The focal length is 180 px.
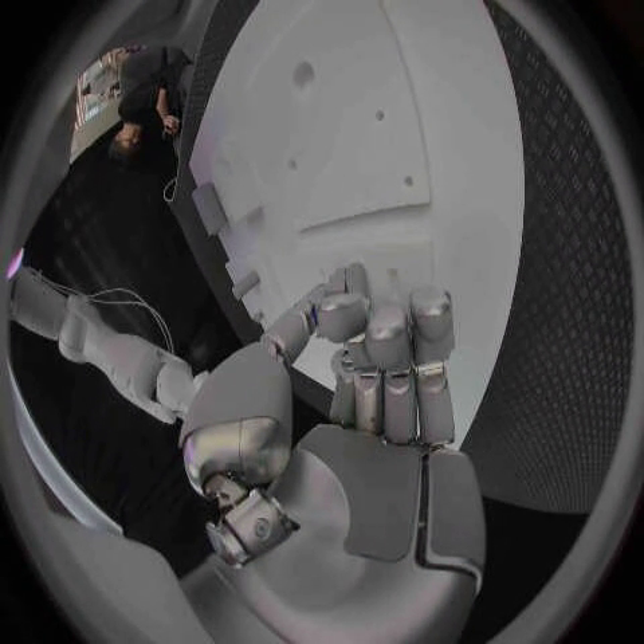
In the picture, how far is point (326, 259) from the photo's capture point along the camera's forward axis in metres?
0.146

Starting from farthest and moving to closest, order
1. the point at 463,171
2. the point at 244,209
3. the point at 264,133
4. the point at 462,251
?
1. the point at 244,209
2. the point at 264,133
3. the point at 462,251
4. the point at 463,171

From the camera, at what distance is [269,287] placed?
229 millimetres

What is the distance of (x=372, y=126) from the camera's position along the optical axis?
73 mm

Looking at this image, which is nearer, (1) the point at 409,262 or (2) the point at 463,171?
(2) the point at 463,171

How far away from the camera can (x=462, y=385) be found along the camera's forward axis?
5.09 inches

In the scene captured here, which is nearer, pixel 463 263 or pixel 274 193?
pixel 463 263

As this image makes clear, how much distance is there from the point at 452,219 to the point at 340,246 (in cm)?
7.7

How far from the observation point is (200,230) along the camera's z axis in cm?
34.9

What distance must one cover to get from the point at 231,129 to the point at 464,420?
34.2cm

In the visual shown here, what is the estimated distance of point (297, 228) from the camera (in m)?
0.149

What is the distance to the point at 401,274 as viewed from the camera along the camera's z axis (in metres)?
0.111

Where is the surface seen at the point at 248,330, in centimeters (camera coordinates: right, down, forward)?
(-22.4, 2.0, 50.8)

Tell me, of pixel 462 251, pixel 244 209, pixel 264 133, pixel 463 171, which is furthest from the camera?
pixel 244 209

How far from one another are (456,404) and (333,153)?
0.197m

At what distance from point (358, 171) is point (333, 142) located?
22 mm

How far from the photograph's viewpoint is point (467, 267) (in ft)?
0.284

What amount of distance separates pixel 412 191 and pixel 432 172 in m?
0.014

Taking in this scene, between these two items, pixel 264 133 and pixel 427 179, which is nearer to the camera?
pixel 427 179

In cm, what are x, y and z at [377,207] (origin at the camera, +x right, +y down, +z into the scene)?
(3.1, -5.4, 9.8)

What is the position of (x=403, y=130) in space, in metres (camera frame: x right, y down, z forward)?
(0.038, -0.075, 0.066)

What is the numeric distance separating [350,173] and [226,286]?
431mm

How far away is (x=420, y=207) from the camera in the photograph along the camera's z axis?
88 mm
